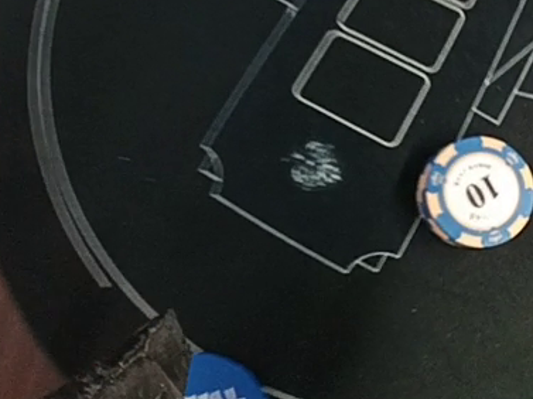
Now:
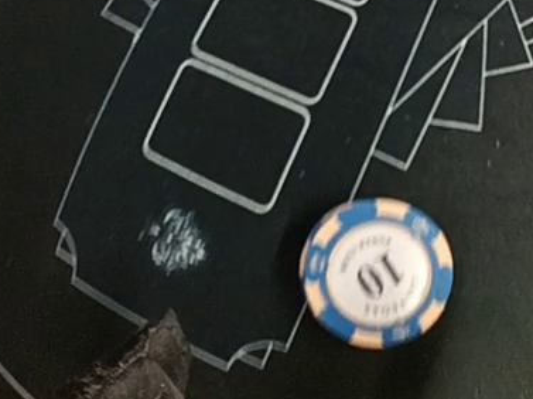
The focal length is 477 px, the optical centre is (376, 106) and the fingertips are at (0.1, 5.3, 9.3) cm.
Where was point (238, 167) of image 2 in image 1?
[371, 113]
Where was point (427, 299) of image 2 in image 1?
[515, 213]
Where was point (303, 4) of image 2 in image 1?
[424, 2]
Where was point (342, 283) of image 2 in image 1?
[455, 195]
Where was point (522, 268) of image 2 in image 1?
out of view
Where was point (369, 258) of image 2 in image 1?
[475, 178]
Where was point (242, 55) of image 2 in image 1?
[378, 33]
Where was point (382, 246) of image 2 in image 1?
[485, 170]
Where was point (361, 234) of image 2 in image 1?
[470, 159]
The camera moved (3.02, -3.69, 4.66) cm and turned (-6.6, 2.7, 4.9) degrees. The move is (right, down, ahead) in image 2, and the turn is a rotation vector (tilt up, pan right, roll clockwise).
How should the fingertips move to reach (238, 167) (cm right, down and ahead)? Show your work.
Same point in image 1: (371, 113)
Lens distortion: small
Without the rotation = (371, 113) rotated by (6.6, -2.7, -4.9) degrees = (347, 59)
Shift in x = 347 - 238 = 109 px
Pixels from centre = 347 - 376 = -29 px
Depth = (focal length * move right - pixels from centre * move ahead) / shift = (477 * 3.02 - (-29) * 4.66) / 109 = (1440.54 - (-135.14)) / 109 = 1575.68 / 109 = 14.5 cm
Right of the camera = (x - centre x) * depth / focal length = (238 - 376) * 14.5 / 477 = -4.2 cm
Down from the camera = (y - centre y) * depth / focal length = (167 - 106) * 14.5 / 477 = 1.9 cm
Offset = (right, down, depth) - fingertips = (-4.2, 1.9, 14.5) - (0.1, 5.3, 9.3) = (-4.3, -3.4, 5.2) cm
Between the fingers? no
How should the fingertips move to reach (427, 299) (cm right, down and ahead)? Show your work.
Same point in image 1: (515, 213)
Lens distortion: large, but it has little effect on this depth
Without the rotation = (515, 213) rotated by (6.6, -2.7, -4.9) degrees = (495, 145)
Shift in y = 145 - 299 = -154 px
Pixels from centre = 145 - 106 = 39 px
Depth = (focal length * move down - pixels from centre * move ahead) / shift = (477 * (-3.69) - 39 * 4.66) / (-154) = (-1760.13 - 181.74) / (-154) = -1941.87 / (-154) = 12.6 cm
Right of the camera: about 1.4 cm
Down from the camera: about 5.4 cm
Offset = (right, down, depth) - fingertips = (1.4, 5.4, 12.6) - (0.1, 5.3, 9.3) = (1.3, 0.1, 3.3) cm
Between the fingers? no
